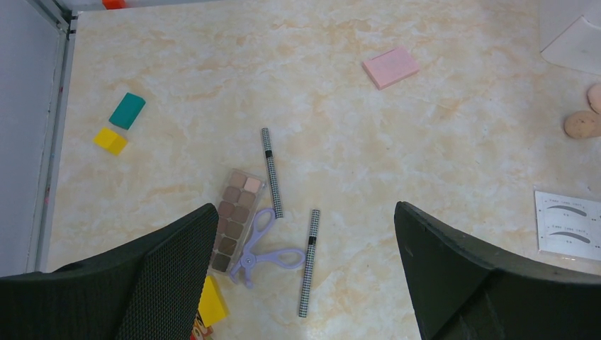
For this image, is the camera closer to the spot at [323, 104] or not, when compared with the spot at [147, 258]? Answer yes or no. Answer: No
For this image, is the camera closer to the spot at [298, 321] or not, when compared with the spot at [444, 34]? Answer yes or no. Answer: Yes
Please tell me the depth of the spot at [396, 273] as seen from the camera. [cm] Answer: The range from the camera to the spot at [396, 273] is 38.1 cm.
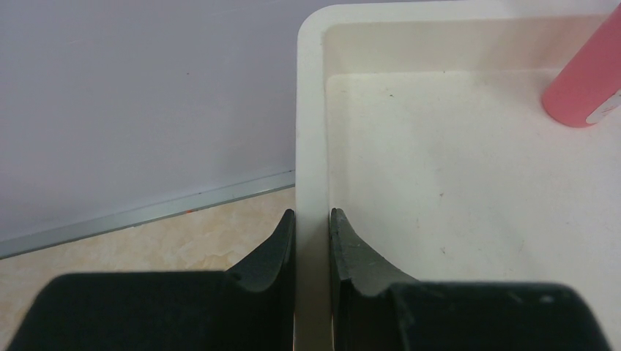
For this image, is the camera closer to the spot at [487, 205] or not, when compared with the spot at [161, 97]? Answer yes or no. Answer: Yes
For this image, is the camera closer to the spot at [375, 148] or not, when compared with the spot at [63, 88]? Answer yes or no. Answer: Yes
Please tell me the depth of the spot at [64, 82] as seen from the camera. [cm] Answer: The range from the camera to the spot at [64, 82] is 25.8 cm.
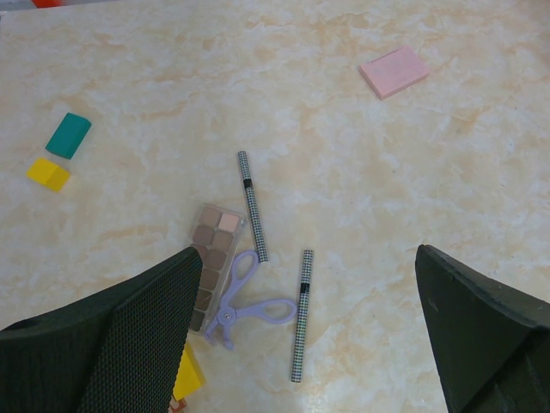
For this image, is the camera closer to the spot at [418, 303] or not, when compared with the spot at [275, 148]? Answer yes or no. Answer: Yes
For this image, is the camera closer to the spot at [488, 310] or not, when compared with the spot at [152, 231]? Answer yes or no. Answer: Yes
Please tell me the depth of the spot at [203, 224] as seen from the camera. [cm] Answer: The range from the camera to the spot at [203, 224] is 41.1 cm.
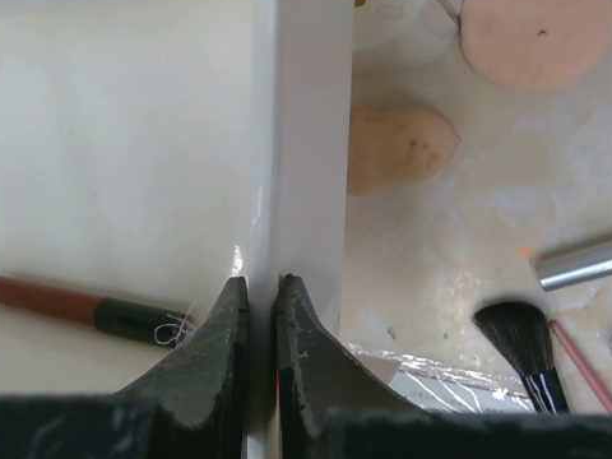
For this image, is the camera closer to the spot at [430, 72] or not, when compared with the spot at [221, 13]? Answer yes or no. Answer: No
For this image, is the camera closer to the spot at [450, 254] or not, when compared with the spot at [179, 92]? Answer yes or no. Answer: No
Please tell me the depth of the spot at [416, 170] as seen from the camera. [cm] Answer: The range from the camera to the spot at [416, 170] is 23.1 cm.
